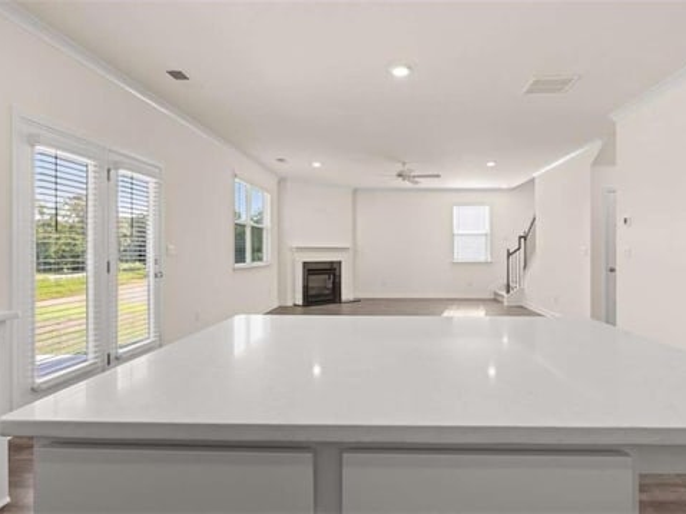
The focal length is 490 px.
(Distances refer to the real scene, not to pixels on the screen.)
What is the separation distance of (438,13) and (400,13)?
24 centimetres

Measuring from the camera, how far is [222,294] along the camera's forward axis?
687 centimetres

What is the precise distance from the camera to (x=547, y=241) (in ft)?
27.4

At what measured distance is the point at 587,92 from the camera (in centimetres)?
432

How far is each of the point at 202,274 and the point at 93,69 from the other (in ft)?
9.09

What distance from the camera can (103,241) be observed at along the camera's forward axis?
409cm

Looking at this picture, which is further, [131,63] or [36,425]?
[131,63]

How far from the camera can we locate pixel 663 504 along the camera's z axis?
2.10m

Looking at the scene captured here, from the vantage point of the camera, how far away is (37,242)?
134 inches

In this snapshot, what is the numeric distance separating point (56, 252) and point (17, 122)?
89cm

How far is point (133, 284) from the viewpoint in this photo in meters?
4.58

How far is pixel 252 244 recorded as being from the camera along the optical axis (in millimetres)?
8613

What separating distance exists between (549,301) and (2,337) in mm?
7781

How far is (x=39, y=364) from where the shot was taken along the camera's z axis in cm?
340

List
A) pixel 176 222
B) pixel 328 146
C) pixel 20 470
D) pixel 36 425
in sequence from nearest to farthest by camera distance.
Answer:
pixel 36 425
pixel 20 470
pixel 176 222
pixel 328 146

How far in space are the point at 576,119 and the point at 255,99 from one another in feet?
11.2

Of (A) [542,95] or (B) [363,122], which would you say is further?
(B) [363,122]

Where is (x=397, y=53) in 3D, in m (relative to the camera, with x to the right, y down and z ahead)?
(0.41, -1.50, 3.59)

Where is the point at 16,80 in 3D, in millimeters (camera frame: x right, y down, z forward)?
(-1999, -1085, 3208)

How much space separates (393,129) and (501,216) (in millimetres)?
6396

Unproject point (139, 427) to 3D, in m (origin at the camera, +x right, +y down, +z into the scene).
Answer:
(-0.31, 0.26, 0.78)

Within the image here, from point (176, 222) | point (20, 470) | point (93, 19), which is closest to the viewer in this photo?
point (20, 470)

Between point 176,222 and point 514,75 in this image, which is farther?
point 176,222
